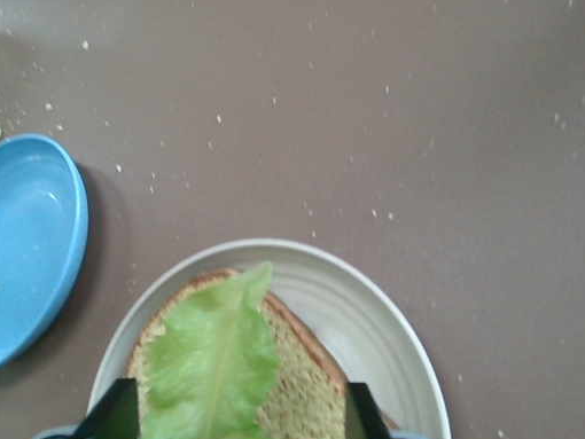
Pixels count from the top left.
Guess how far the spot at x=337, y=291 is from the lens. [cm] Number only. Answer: 22.6
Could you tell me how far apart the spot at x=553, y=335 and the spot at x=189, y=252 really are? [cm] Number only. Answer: 20.9
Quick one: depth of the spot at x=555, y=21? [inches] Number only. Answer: 9.9
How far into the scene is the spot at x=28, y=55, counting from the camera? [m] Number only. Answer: 0.474
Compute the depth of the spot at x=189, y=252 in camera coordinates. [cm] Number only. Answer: 29.3
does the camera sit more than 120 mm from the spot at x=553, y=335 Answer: Yes.
